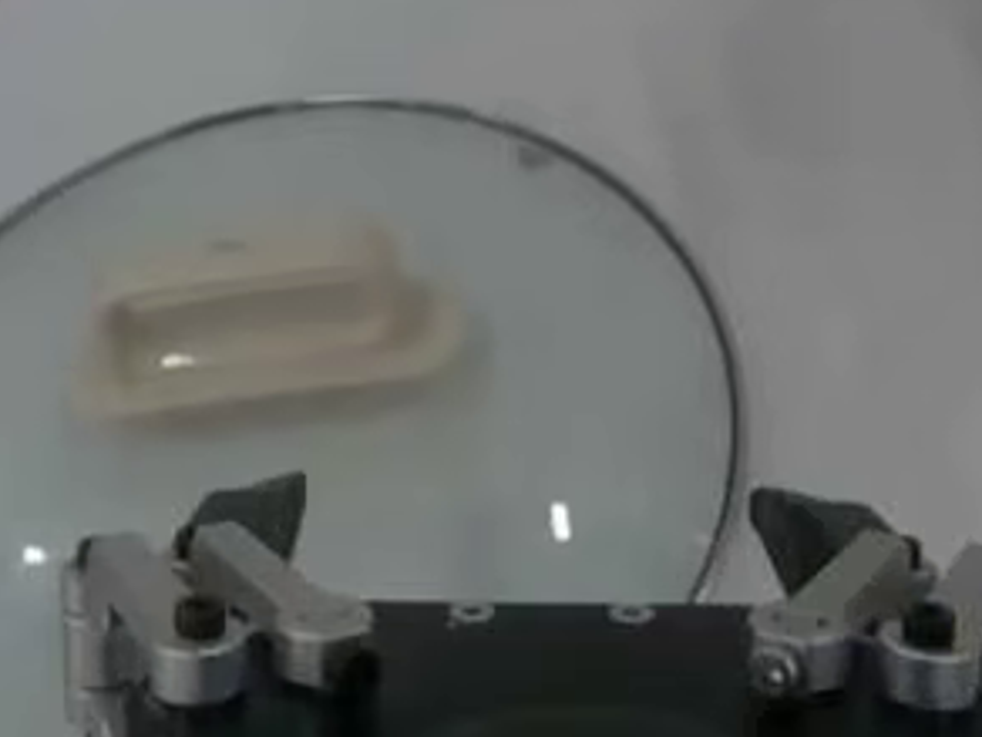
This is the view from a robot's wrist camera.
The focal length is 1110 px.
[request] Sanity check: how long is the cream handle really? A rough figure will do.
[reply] 11 cm
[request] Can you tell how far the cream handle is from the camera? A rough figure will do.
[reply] 31 cm
